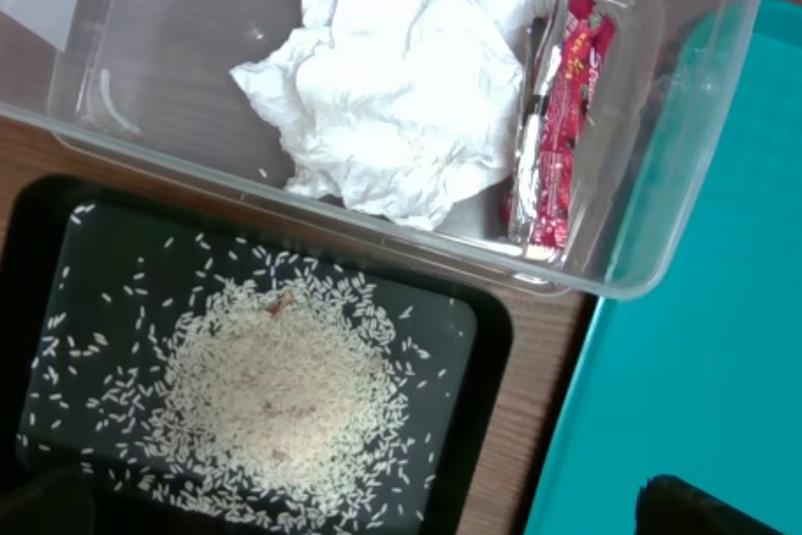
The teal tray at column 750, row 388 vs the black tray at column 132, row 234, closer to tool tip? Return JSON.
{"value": "black tray"}
